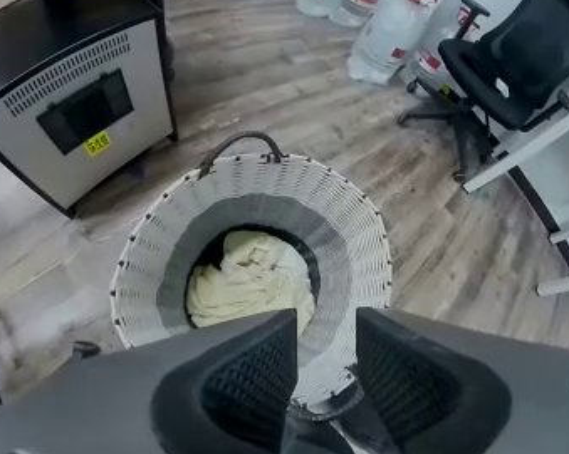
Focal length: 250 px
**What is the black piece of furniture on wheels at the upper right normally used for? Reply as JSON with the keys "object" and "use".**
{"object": "office chair", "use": "sitting on, usually while working at a desk"}

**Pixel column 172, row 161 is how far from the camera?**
93.4 cm

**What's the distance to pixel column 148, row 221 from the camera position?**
42.7 cm

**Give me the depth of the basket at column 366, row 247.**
53.4 cm

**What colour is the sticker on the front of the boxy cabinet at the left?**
Bright yellow

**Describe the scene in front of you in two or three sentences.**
A round woven basket with a grey lining stands on a wood-look floor just beyond my gripper, with some pale cream fabric lying inside it. A boxy cabinet with a dark panel and a sticker is on the left. Large clear water bottles and a wheeled office chair are towards the upper right.

